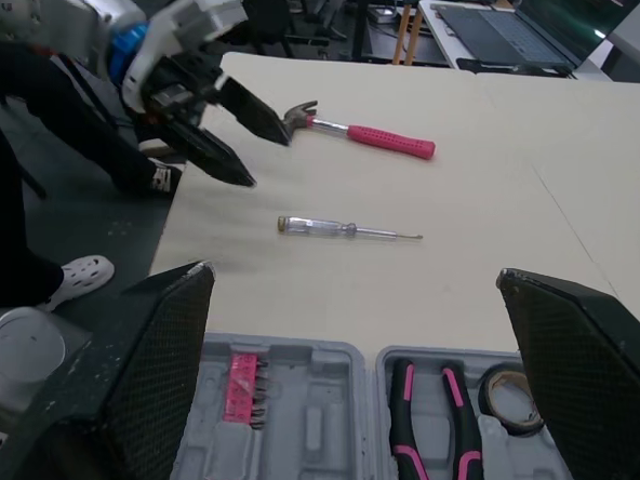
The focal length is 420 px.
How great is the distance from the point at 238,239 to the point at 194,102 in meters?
0.119

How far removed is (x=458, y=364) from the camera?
0.908 feet

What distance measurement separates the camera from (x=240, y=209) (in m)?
0.398

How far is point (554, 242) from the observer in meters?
0.396

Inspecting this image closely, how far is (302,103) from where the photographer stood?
0.523 m

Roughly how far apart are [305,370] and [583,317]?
0.730ft

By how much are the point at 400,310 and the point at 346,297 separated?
0.043m

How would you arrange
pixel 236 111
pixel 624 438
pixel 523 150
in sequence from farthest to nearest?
pixel 523 150
pixel 236 111
pixel 624 438

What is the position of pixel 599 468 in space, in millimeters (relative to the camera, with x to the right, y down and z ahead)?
(45, 37, 66)

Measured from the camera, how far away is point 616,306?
0.069 metres

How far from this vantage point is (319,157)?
1.532 feet

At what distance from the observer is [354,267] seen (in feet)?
1.159

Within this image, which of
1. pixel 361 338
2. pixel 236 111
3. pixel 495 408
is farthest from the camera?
pixel 236 111

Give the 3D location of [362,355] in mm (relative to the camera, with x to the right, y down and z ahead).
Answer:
(27, 75, 274)

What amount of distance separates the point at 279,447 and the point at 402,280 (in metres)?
0.164

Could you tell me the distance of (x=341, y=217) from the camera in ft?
1.301

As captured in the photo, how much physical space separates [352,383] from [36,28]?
0.336m

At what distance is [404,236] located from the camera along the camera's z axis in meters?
0.382

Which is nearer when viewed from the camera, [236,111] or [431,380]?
[431,380]

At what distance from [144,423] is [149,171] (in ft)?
4.575

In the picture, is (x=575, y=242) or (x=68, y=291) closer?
(x=575, y=242)

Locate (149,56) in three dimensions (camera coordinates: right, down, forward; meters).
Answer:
(-0.115, -0.124, 0.289)

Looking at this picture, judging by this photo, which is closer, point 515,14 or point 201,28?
point 201,28
